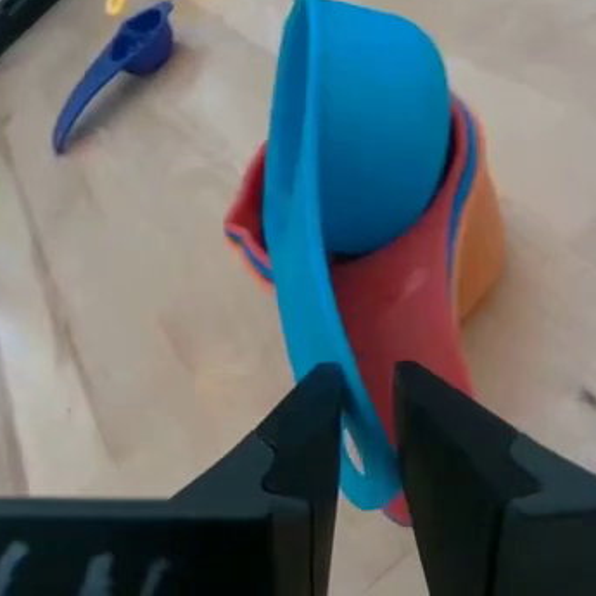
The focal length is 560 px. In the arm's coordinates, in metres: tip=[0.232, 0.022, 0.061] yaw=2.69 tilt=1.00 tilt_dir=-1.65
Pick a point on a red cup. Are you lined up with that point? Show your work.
Red cup: pixel (396, 322)
Spot straight below the gripper: (471, 467)
Error right in the image ≈ -0.001 m
Error up in the image ≈ 0.024 m
Image right, in the arm's axes = (cos(yaw), sin(yaw)) = (cos(2.69), sin(2.69)) = (-0.900, 0.436)
Image up, in the arm's axes = (-sin(yaw), cos(yaw)) = (-0.436, -0.900)
Move = error right × image right + error up × image up = -0.001 × (-0.900, 0.436) + 0.024 × (-0.436, -0.900) = (-0.010, -0.022) m
Target = tip + move = (0.232, 0.022) + (-0.010, -0.022) = (0.222, 0.000) m
Distance to move = √((-0.010)² + (-0.022)²) = 0.024 m
Lined up (within 0.02 m)? 0.024 ≥ 0.02, so no
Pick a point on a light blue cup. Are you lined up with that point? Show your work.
Light blue cup: pixel (358, 139)
Spot straight below the gripper: (471, 467)
Error right in the image ≈ 0.006 m, ignoring height (the point only appears left of the landing spot because of the viewpoint)
Error up in the image ≈ 0.057 m
Image right, in the arm's axes = (cos(yaw), sin(yaw)) = (cos(2.69), sin(2.69)) = (-0.900, 0.436)
Image up, in the arm's axes = (-sin(yaw), cos(yaw)) = (-0.436, -0.900)
Move = error right × image right + error up × image up = 0.006 × (-0.900, 0.436) + 0.057 × (-0.436, -0.900) = (-0.030, -0.049) m
Target = tip + move = (0.232, 0.022) + (-0.030, -0.049) = (0.202, -0.027) m
Distance to move = √((-0.030)² + (-0.049)²) = 0.057 m
Lined up (within 0.02 m)? 0.057 ≥ 0.02, so no
